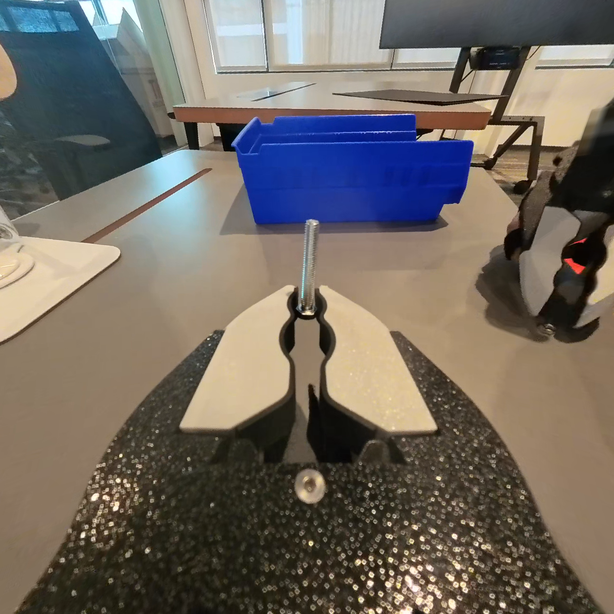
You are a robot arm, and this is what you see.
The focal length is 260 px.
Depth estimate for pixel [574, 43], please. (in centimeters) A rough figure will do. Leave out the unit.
174

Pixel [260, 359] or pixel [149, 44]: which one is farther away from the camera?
pixel [149, 44]

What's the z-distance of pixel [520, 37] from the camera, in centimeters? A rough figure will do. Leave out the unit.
177

